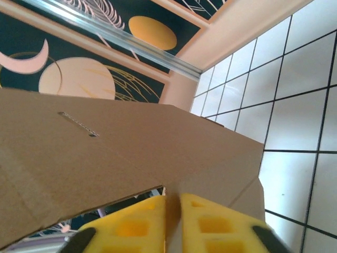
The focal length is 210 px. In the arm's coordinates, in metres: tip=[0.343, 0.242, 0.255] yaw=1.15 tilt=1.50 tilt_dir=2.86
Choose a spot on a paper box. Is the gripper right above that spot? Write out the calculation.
Paper box: at (106, 152)
Spot straight below the gripper: (173, 205)
Error right in the image ≈ -0.007 m
Error up in the image ≈ 0.024 m
Image right, in the arm's axes = (cos(yaw), sin(yaw)) = (cos(1.15), sin(1.15)) = (0.408, 0.913)
Image up, in the arm's axes = (-sin(yaw), cos(yaw)) = (-0.913, 0.408)
Move = error right × image right + error up × image up = -0.007 × (0.408, 0.913) + 0.024 × (-0.913, 0.408) = (-0.025, 0.003) m
Target = tip + move = (0.343, 0.242) + (-0.025, 0.003) = (0.318, 0.245) m
Length of the move = √((-0.025)² + 0.003²) = 0.025 m
Lined up (within 0.02 m)? 0.025 ≥ 0.02, so no
